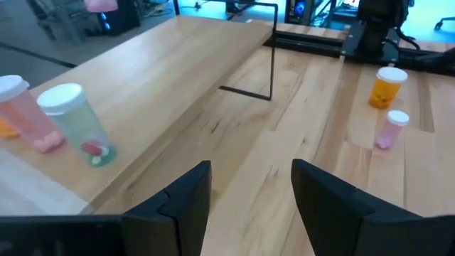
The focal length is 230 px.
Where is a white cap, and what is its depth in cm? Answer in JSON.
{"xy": [13, 84], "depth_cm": 15.9}
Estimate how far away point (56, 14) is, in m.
2.85
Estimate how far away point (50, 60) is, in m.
2.62
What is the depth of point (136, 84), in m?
0.27
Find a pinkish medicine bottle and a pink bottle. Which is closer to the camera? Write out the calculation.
Pinkish medicine bottle: pixel (397, 121), depth ~ 32.4 cm
Pink bottle: pixel (21, 112), depth ~ 16.9 cm
Comparison: 16.9 < 32.4
Answer: pink bottle
